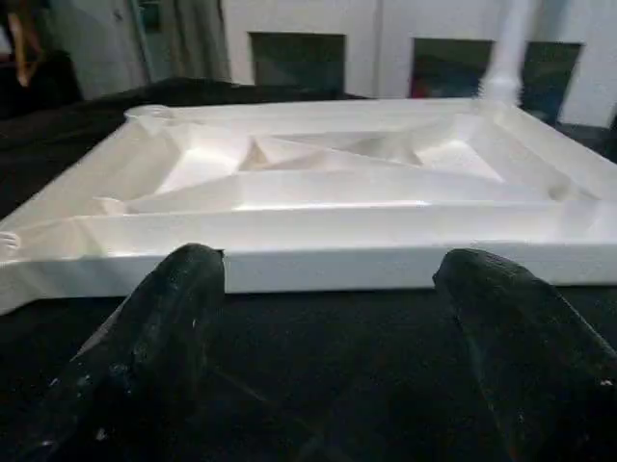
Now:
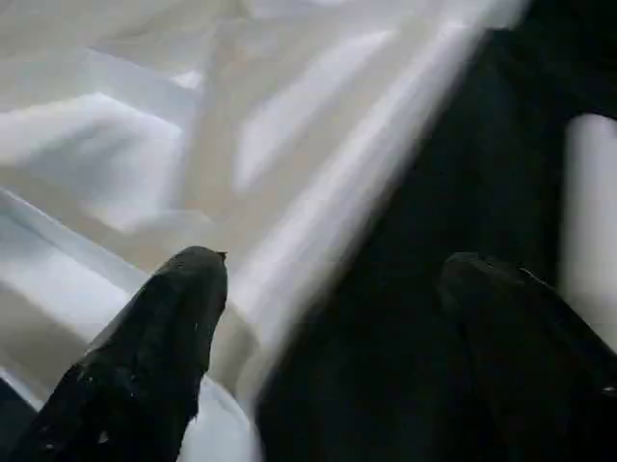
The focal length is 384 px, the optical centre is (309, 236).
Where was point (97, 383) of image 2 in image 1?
on the gripper
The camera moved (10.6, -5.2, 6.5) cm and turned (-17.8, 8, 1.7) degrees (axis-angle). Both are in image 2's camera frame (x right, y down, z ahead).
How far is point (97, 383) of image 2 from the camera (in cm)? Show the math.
Same point in image 1: it moves with the camera, so can't triangulate
Depth by eye ≈ 5.6 cm
